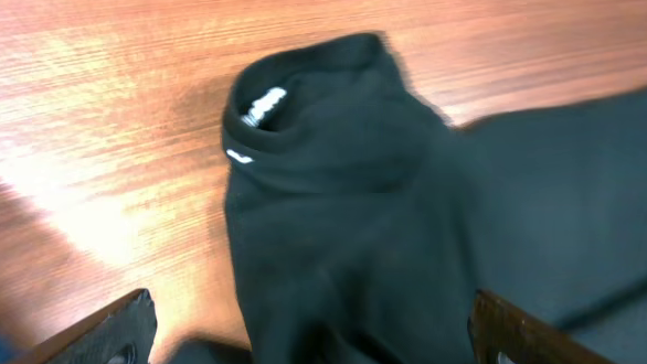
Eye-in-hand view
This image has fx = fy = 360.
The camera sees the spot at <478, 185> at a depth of 0.287 m.
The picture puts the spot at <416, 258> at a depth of 0.258 m.
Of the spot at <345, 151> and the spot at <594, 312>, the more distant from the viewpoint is the spot at <594, 312>.
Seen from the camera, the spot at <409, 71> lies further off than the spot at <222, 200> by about 0.059 m.
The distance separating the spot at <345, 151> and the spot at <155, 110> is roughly 0.118 m.
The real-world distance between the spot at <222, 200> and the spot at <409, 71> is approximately 0.170 m.
